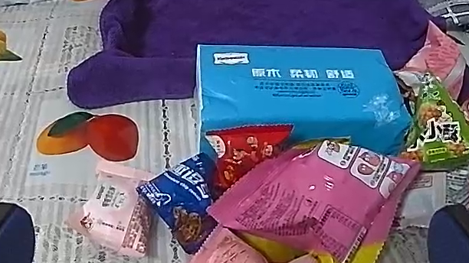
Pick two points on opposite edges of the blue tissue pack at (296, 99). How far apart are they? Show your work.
Physical size ≈ 15.1 cm
Edges: (197, 98), (402, 101)
Apparent size = √((402 - 197)² + (101 - 98)²) = 205 px
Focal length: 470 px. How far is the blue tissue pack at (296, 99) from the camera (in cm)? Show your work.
Depth = focal length × physical size / apparent size = 470 × 15.1 / 205 = 34.6 cm
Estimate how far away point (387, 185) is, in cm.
27.2
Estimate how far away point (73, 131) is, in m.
0.36
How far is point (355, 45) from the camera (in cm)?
48.4
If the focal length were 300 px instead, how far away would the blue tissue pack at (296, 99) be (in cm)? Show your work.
Depth = focal length × physical size / apparent size = 300 × 15.1 / 205 = 22.1 cm
